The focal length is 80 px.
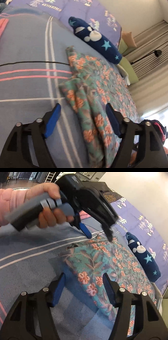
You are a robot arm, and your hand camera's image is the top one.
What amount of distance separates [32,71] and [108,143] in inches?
6.82

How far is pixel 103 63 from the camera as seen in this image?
29.4cm

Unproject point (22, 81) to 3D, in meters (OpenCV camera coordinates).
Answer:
(-0.094, -0.004, 0.095)

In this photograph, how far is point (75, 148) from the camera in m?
0.088

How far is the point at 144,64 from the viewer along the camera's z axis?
1.145m

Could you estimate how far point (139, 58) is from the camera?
1247 mm

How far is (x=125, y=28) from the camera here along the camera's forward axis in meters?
1.123

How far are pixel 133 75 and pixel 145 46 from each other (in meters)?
0.770

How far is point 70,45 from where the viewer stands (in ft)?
0.697

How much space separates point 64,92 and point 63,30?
267 millimetres

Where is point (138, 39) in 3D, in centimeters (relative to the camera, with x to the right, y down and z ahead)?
(120.7, -97.6, 125.1)

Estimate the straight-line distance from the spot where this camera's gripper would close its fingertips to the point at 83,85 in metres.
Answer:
0.034

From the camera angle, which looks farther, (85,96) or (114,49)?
(114,49)

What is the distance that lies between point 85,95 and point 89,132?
59 millimetres

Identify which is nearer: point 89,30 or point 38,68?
point 38,68

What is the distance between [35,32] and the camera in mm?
153

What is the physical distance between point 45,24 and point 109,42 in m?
0.312

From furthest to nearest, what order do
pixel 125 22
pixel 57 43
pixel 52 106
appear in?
1. pixel 125 22
2. pixel 57 43
3. pixel 52 106

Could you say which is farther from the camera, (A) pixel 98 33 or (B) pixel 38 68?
(A) pixel 98 33

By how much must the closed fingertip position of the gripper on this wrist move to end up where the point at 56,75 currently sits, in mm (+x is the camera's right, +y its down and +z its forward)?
(-47, -49, 2)

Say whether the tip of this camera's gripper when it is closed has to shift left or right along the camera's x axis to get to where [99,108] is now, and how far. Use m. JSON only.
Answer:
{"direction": "right", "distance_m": 0.027}

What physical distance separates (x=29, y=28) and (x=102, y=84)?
280 millimetres

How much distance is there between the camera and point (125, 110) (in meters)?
0.271

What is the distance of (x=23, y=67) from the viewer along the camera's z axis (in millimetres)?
105

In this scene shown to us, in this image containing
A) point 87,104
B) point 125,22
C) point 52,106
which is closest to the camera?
point 52,106

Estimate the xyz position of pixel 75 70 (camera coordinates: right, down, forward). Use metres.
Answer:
(-0.017, -0.027, 0.160)

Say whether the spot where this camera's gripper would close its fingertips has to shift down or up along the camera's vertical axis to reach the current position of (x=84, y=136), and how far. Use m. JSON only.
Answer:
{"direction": "down", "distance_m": 0.046}
